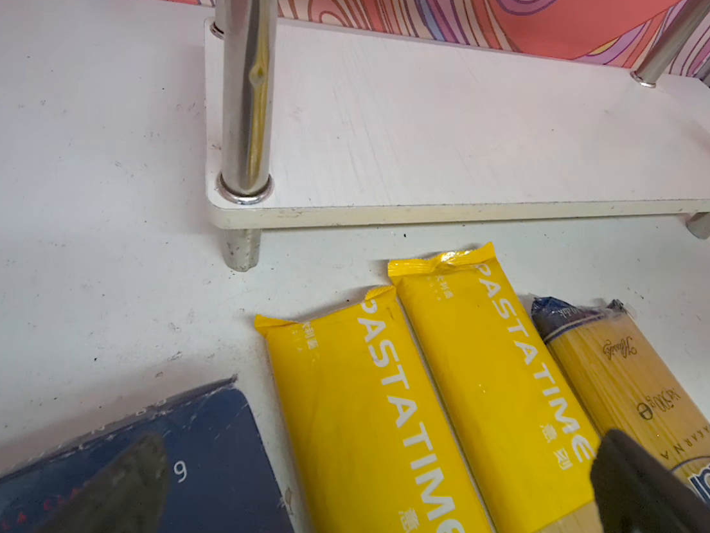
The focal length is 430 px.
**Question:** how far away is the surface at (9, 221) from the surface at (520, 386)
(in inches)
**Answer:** 12.7 in.

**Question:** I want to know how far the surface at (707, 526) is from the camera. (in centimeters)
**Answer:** 7.0 cm.

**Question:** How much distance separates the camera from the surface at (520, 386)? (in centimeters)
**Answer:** 26.0 cm.

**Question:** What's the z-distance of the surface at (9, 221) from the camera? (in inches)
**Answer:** 10.9 in.

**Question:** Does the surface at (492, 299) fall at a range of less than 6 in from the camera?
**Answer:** No.

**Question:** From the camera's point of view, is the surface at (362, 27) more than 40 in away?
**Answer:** No.

